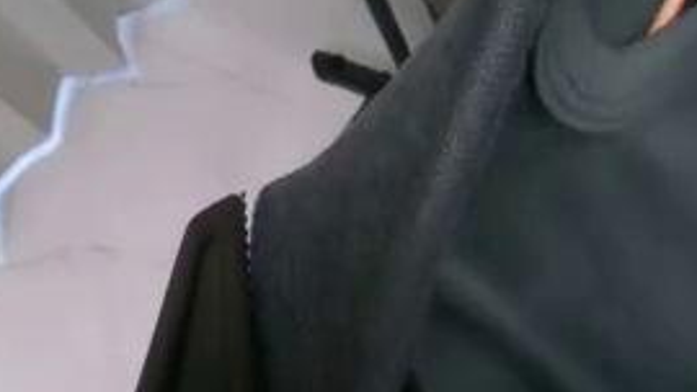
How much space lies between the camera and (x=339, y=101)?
4.399ft

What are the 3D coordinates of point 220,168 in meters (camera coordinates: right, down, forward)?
(-0.209, -0.045, 1.362)

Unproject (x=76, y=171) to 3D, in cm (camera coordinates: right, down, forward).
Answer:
(-48.6, -4.6, 145.5)

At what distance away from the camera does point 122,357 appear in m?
1.261

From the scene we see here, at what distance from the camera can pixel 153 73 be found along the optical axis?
1497 millimetres

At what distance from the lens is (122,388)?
123.4 cm

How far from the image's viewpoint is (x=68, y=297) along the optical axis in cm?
134.6

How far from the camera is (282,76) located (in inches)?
55.25

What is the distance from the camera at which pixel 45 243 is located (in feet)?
4.617

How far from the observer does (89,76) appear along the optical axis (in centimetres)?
152.3

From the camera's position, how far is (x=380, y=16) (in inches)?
42.02
